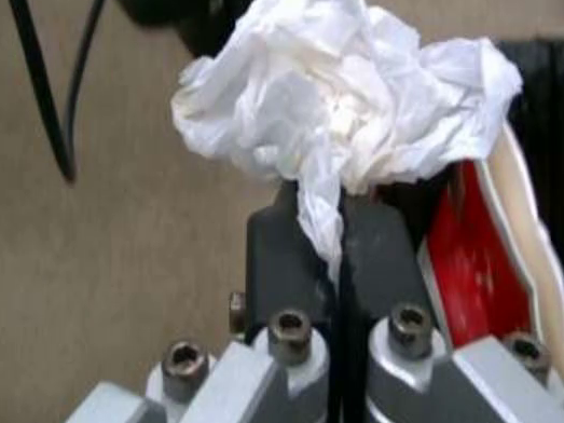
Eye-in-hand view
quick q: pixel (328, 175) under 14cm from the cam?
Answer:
yes
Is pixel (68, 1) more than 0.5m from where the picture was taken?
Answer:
yes
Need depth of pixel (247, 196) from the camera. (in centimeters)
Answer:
~75.3cm
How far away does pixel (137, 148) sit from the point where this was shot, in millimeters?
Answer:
~742mm
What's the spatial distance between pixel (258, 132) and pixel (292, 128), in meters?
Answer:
~0.008m
